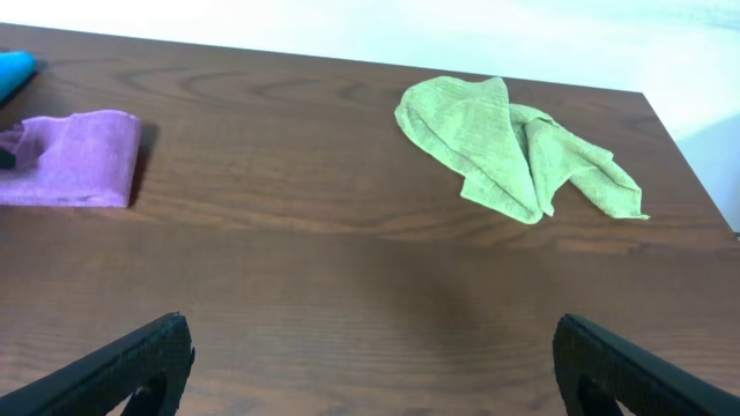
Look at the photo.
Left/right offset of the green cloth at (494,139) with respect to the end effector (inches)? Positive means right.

+6.5

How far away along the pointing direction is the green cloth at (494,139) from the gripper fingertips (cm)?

41.3

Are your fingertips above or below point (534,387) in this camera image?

above

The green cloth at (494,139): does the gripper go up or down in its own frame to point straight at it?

down

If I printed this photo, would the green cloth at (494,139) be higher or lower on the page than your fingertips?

higher

